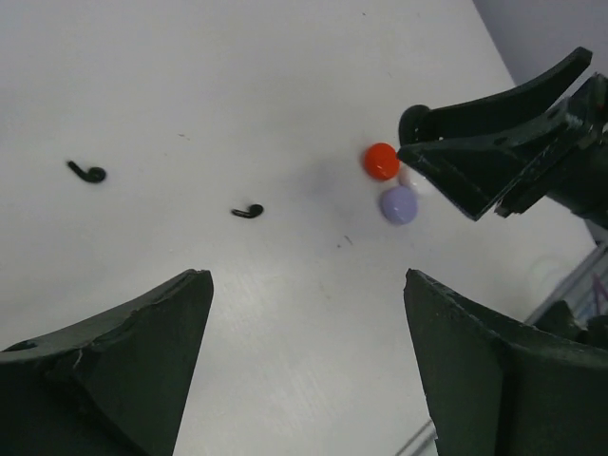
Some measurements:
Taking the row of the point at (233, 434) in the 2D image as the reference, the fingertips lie above it.
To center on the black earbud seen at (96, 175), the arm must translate left.
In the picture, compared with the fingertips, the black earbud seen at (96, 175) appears higher.
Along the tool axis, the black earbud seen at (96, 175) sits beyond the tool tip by 16.7 centimeters.
